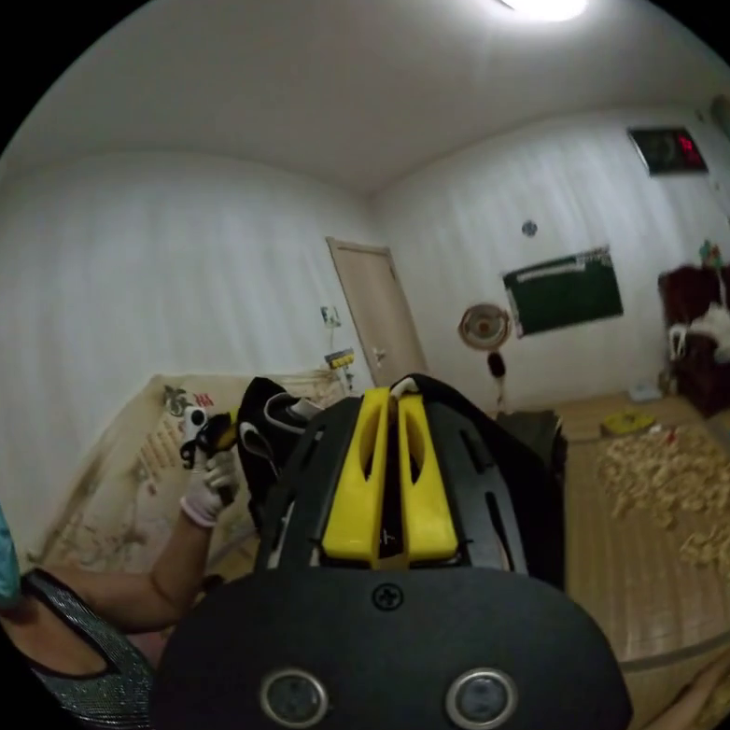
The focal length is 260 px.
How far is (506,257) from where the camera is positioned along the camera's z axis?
3.210 meters

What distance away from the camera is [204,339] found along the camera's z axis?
1.744 metres

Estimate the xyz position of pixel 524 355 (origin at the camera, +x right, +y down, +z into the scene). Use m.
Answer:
(2.234, -0.196, 3.310)

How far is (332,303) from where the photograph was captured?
9.495 feet

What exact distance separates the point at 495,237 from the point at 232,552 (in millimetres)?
4446

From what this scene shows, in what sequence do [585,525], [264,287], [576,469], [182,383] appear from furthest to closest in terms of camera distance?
[264,287] → [182,383] → [576,469] → [585,525]

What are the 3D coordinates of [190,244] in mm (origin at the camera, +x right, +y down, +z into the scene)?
(-1421, -1020, 1801)

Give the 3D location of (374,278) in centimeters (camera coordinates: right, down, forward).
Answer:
(12.3, -120.8, 361.0)

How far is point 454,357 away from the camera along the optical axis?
12.529 feet

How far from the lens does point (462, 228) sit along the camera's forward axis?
344.8cm

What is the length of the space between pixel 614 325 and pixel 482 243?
7.140 feet

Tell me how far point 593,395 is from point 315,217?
4406 millimetres

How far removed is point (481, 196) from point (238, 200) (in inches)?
123.77

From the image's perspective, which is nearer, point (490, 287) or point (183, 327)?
point (183, 327)

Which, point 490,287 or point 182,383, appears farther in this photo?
point 490,287

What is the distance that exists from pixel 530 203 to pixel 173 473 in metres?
4.715

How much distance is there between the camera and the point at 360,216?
3.823 m

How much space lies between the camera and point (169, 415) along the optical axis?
1.345 metres

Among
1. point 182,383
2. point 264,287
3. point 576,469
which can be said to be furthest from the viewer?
point 264,287

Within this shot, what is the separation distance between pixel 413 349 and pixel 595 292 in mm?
2750

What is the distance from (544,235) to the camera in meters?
2.855

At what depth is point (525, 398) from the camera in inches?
132.55

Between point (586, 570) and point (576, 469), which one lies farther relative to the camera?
point (576, 469)
